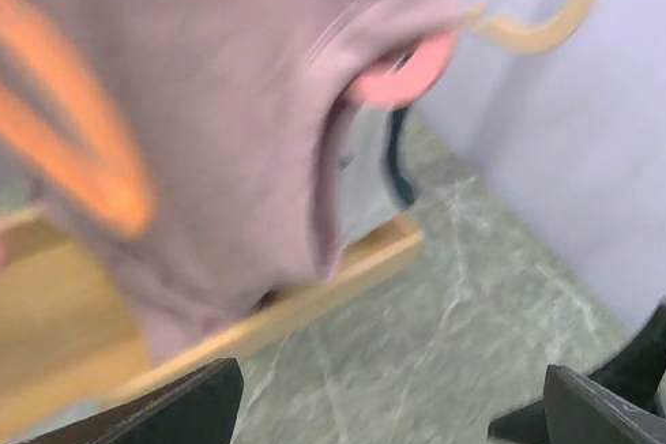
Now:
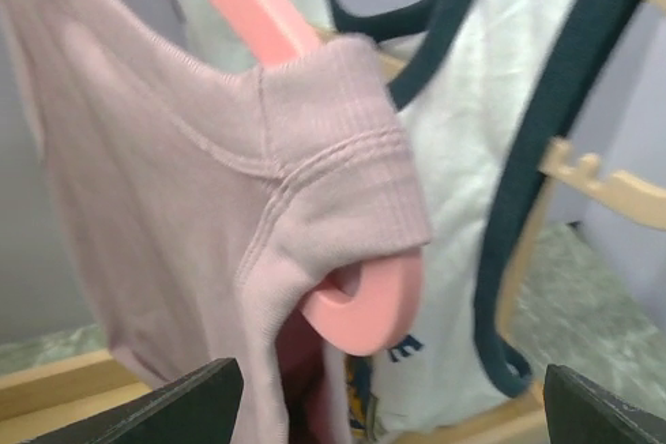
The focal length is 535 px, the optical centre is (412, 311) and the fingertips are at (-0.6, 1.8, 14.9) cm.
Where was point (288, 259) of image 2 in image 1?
[350, 49]
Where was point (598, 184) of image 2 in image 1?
[478, 29]
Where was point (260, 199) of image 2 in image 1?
[337, 9]
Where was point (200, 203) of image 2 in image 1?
[254, 21]
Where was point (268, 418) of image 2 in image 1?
[294, 188]
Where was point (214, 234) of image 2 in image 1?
[267, 43]
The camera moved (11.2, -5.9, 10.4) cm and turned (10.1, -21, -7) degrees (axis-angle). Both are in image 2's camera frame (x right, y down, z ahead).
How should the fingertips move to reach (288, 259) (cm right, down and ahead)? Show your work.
Same point in image 1: (350, 49)
Lens distortion: small
Corrected for the turn = (350, 49) rotated by (-10.1, 21, 7) degrees = (573, 158)
Parallax in x = 573 − 288 = 285 px
Pixels from centre = 573 − 412 = 161 px
Depth = (focal length × move right − pixels from centre × move ahead) ÷ parallax = (535 × 11.2 − 161 × 10.4) ÷ 285 = (5992 − 1674.4) ÷ 285 = 4317.6 ÷ 285 = 15.1 cm
Right of the camera = (x − centre x) × depth ÷ focal length = (288 − 412) × 15.1 ÷ 535 = -3.5 cm
Down from the camera = (y − centre y) × depth ÷ focal length = (259 − 311) × 15.1 ÷ 535 = -1.5 cm
Offset = (right, down, depth) − fingertips = (-3.5, -1.5, 15.1) − (-0.6, 1.8, 14.9) = (-2.9, -3.3, 0.2) cm
Between the fingers? no
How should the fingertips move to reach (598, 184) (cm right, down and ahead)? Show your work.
Same point in image 1: (478, 29)
Lens distortion: small
Corrected for the turn = (478, 29) rotated by (-10.1, 21, 7) degrees = (715, 136)
Parallax in x = 715 − 598 = 117 px
Pixels from centre = 715 − 412 = 303 px
Depth = (focal length × move right − pixels from centre × move ahead) ÷ parallax = (535 × 11.2 − 303 × 10.4) ÷ 117 = (5992 − 3151.2) ÷ 117 = 2840.8 ÷ 117 = 24.3 cm
Right of the camera = (x − centre x) × depth ÷ focal length = (598 − 412) × 24.3 ÷ 535 = 8.4 cm
Down from the camera = (y − centre y) × depth ÷ focal length = (184 − 311) × 24.3 ÷ 535 = -5.8 cm
Offset = (right, down, depth) − fingertips = (8.4, -5.8, 24.3) − (-0.6, 1.8, 14.9) = (9.0, -7.6, 9.4) cm
Between the fingers? no
